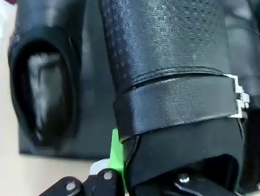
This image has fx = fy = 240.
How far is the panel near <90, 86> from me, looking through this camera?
12.1 inches
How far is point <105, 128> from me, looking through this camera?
12.4 inches
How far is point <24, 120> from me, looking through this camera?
9.3 inches
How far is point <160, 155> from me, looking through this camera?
3.9 inches
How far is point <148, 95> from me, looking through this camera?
4.0 inches
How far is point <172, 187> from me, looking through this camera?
3.9 inches
